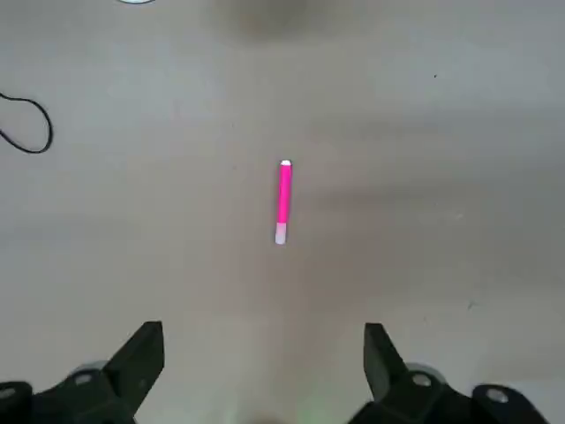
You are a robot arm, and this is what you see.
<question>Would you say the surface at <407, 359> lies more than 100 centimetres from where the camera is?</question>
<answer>No.</answer>
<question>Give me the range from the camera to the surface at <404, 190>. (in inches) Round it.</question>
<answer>Approx. 21 inches.</answer>
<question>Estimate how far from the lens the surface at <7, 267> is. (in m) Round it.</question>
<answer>Approx. 0.56 metres.</answer>
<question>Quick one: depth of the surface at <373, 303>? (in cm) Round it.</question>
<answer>Approx. 60 centimetres.</answer>
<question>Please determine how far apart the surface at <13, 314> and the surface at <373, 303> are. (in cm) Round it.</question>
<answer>Approx. 63 centimetres.</answer>
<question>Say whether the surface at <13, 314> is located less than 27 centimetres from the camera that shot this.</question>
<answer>No.</answer>
